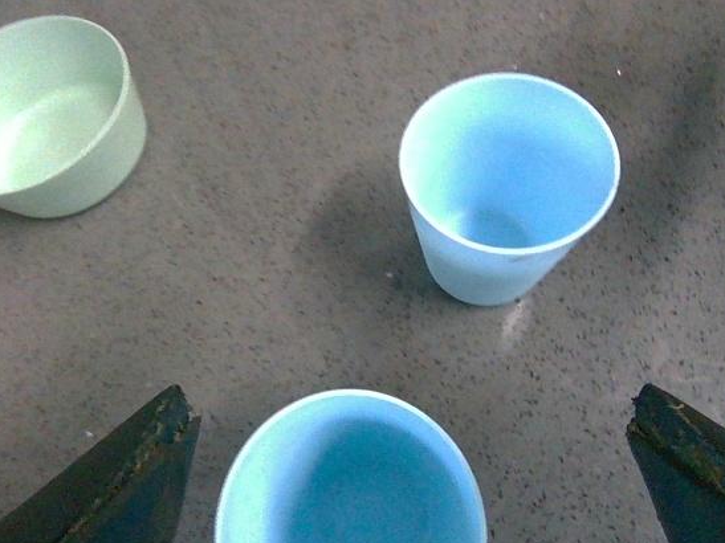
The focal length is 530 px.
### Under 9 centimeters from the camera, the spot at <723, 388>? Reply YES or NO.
NO.

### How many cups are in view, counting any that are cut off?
Three cups

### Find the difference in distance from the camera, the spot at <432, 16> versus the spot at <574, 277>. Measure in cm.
7.2 centimeters.

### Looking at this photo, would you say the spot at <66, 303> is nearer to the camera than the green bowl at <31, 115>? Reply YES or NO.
YES.

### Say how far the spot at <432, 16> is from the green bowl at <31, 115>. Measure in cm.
25.6 centimeters.

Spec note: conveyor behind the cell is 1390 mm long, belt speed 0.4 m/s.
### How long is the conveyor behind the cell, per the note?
1390 mm

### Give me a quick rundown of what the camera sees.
Plain open-topped cups stand on a speckled dark surface: a pale green one at the top left, a light blue one at the upper right and a blue one at the bottom, partly cut off. Dark gripper fingers show at the lower left and right edges.

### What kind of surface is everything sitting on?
It's a dark grey-brown surface with small light speckles.

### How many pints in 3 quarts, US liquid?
6 pints

